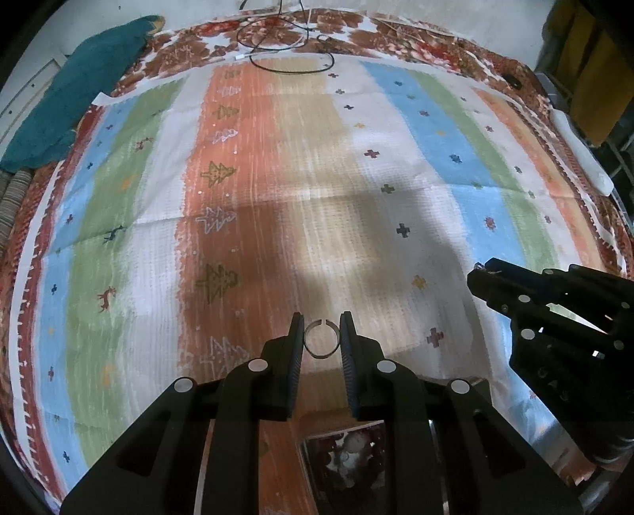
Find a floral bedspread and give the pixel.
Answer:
[396, 35]

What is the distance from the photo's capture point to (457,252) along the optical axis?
9.47 inches

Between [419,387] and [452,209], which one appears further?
[452,209]

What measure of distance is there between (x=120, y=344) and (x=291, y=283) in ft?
0.612

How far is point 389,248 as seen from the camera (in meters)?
0.237

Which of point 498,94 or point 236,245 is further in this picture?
point 498,94

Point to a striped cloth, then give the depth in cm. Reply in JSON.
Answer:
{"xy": [277, 178], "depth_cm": 25.7}

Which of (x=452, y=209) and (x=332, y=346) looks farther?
(x=452, y=209)

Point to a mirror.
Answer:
[344,455]

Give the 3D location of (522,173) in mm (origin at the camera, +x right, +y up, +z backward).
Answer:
(395, 173, -333)

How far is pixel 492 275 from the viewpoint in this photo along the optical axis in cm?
12.0

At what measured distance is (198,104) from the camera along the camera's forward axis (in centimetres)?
30.4

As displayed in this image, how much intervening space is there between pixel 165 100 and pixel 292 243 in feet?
1.309

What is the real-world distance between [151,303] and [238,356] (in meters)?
0.102

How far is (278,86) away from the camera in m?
0.334

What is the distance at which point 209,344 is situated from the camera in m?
0.181

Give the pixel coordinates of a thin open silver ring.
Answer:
(322, 344)

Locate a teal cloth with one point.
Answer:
(71, 106)

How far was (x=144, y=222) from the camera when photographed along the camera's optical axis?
8.60 inches

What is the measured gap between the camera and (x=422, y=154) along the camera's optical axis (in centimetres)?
29.6

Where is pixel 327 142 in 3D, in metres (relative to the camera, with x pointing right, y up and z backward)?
(0.008, 0.153, -0.287)

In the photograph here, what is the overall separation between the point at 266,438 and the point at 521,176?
552 millimetres
